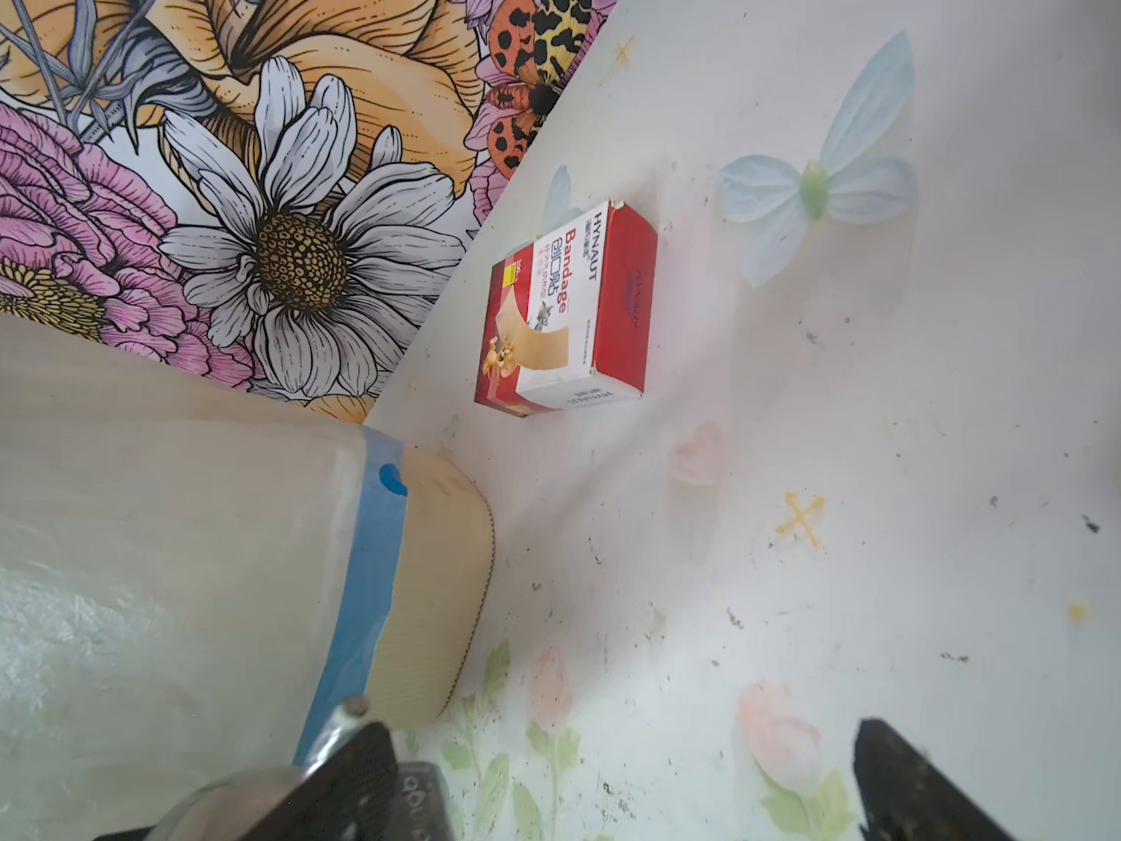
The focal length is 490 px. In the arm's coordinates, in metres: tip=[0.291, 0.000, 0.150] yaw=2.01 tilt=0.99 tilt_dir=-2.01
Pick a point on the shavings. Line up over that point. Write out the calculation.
Shavings: pixel (1089, 524)
Going straight down, the gripper lands at: (878, 665)
Error right in the image ~ 0.069 m
Error up in the image ~ 0.047 m
Image right, in the arm's axes = (cos(yaw), sin(yaw)) = (cos(2.01), sin(2.01)) = (-0.425, 0.905)
Image up, in the arm's axes = (-sin(yaw), cos(yaw)) = (-0.905, -0.425)
Move = error right * image right + error up * image up = 0.069 * (-0.425, 0.905) + 0.047 * (-0.905, -0.425) = (-0.072, 0.042) m
New position = tip + move = (0.291, 0.000) + (-0.072, 0.042) = (0.219, 0.042) m
Distance to move = sqrt((-0.072)**2 + 0.042**2) = 0.083 m
Already lined up (within 0.02 m)? 0.083 >= 0.02, so no
